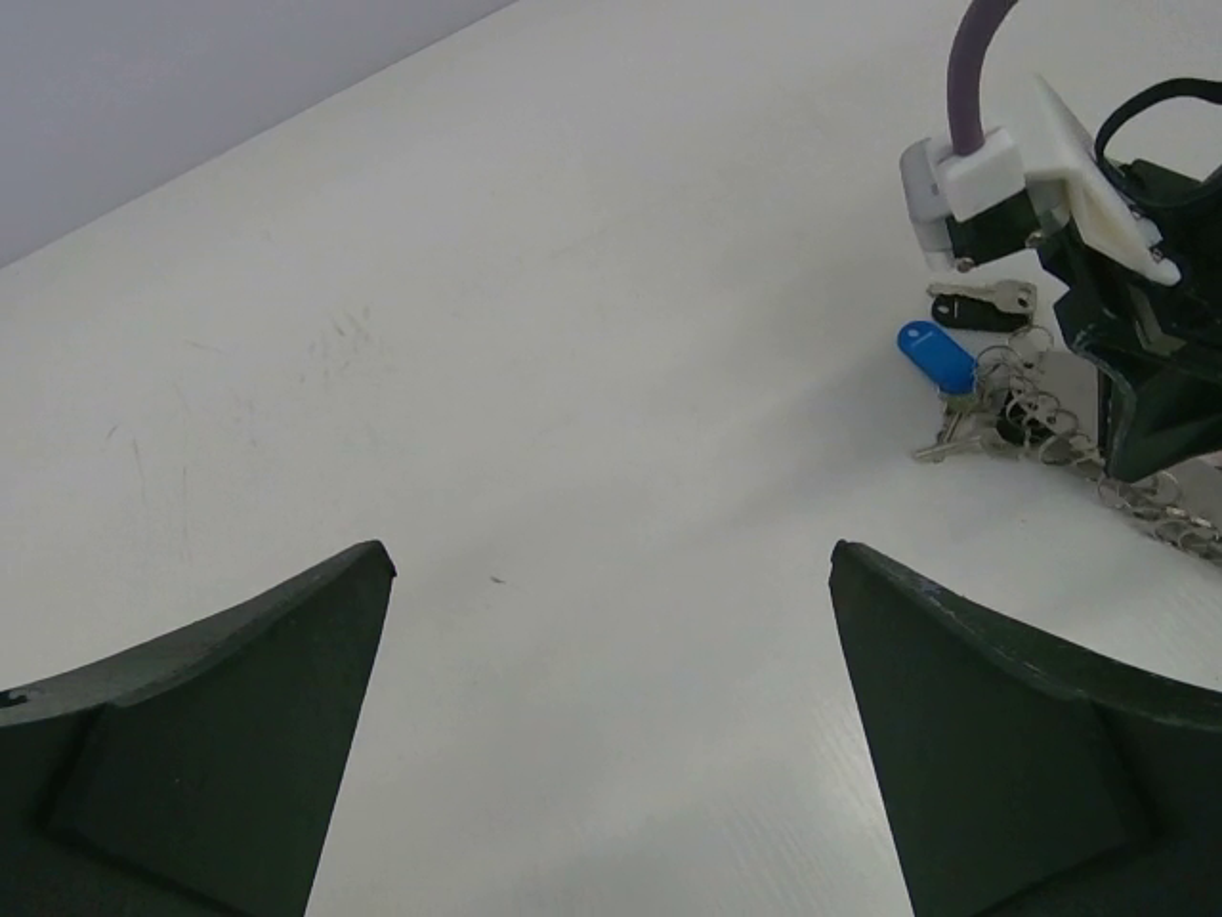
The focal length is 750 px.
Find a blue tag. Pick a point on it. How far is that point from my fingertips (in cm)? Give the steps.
Where the fingertips would meet: pixel (588, 565), depth ≈ 14.9 cm
Blue tag: pixel (927, 344), depth ≈ 36.6 cm
Ahead = object depth - fingertip depth = 36.6 - 14.9 = 21.7 cm
Right of the fingertips ≈ 16.5 cm
Down from the fingertips ≈ -8.4 cm
Straight-line distance = √(ahead² + right² + down²) = √(21.7² + 16.5² + (-8.4)²) = 28.5 cm
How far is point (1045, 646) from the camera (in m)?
0.09
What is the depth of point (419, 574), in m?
0.39
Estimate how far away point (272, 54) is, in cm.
54.9
